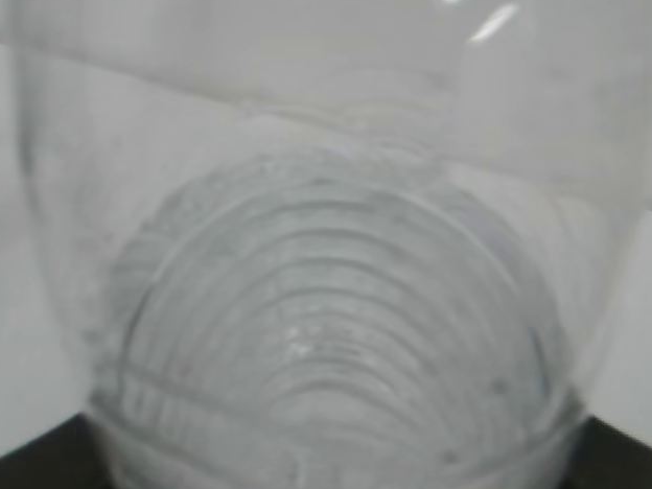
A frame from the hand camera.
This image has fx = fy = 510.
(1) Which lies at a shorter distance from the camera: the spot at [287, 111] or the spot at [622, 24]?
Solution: spot at [622, 24]
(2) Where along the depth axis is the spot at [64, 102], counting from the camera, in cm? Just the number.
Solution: 48.1
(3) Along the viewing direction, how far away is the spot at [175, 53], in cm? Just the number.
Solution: 48.9
